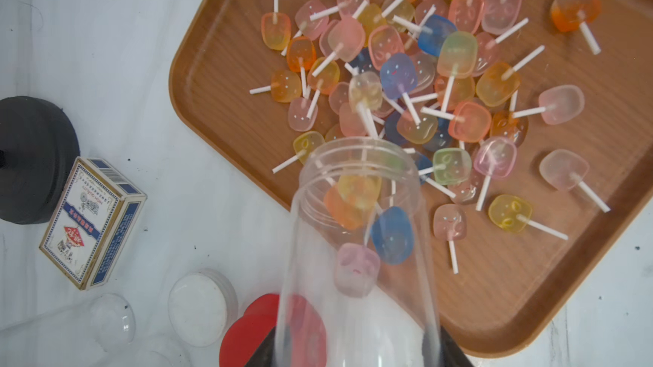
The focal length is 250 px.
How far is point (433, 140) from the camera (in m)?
0.164
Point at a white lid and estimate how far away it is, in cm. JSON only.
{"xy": [200, 307], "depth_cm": 20.0}
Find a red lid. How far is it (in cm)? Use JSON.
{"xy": [251, 340], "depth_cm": 17.1}
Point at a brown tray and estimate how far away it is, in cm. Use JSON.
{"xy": [558, 268], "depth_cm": 15.5}
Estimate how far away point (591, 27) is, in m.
0.150
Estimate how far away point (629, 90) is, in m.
0.147
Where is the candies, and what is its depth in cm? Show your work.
Position in the image: (423, 86)
Edge pixels: (423, 53), (423, 89)
Size in pixels = 89 - 53 = 36 px
Real size: about 2.2 cm
Depth = focal length * real size / size in pixels = 250 * 2.2 / 36 = 15.3 cm
